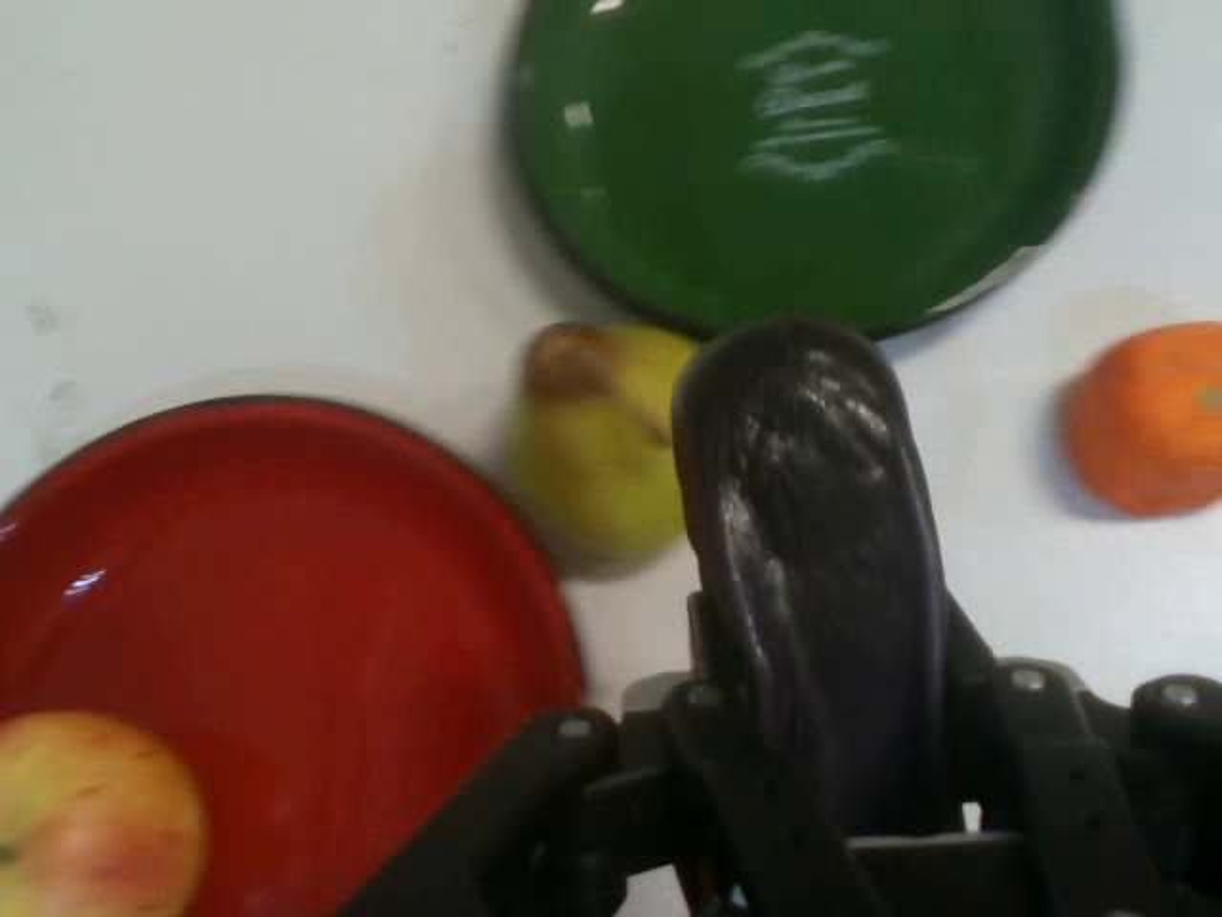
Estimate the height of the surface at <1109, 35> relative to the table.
2.3 centimetres
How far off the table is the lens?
39.8 centimetres
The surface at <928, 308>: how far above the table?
2.6 centimetres
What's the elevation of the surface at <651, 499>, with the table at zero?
5.3 centimetres
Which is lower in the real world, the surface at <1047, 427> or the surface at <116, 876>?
the surface at <1047, 427>
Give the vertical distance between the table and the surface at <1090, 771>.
27.8 centimetres
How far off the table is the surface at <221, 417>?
3.4 centimetres
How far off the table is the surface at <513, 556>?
3.1 centimetres
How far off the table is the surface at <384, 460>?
2.3 centimetres
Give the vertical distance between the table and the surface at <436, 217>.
0.0 centimetres
